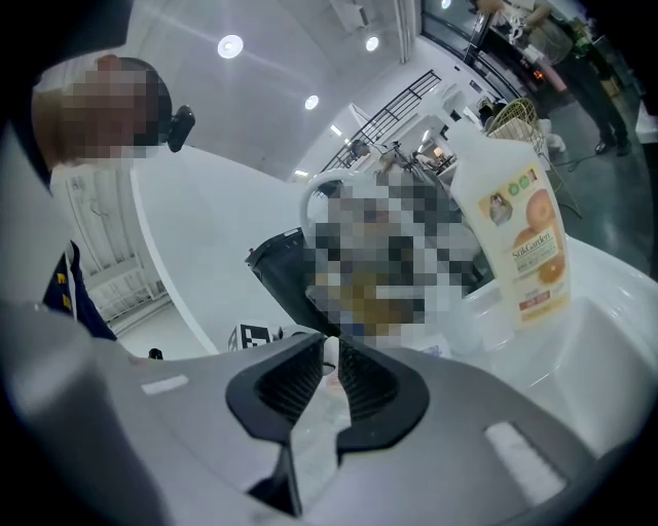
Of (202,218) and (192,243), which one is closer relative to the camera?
(192,243)

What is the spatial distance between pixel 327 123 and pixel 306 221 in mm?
6258

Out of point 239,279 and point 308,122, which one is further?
point 308,122

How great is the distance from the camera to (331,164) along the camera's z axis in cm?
554.4

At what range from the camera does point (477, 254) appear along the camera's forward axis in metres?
0.41

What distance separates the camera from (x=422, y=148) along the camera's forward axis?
4.46 m

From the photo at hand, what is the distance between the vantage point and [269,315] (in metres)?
0.46

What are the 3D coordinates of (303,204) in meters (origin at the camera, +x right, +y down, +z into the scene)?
(-0.050, -0.093, 0.260)

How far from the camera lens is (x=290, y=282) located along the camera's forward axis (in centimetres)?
84.3

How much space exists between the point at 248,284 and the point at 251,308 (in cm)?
8.4

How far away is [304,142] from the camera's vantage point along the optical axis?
4.68 meters

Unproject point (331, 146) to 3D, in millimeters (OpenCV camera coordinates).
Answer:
(-45, -4206, 5112)

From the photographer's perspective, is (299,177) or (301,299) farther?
(299,177)

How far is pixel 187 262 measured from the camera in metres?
0.35

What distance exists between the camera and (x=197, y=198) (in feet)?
1.55

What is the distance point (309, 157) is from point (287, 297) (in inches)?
233.57

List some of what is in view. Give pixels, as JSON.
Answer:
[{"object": "bottle", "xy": [518, 236]}]

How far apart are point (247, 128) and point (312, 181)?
5.02m
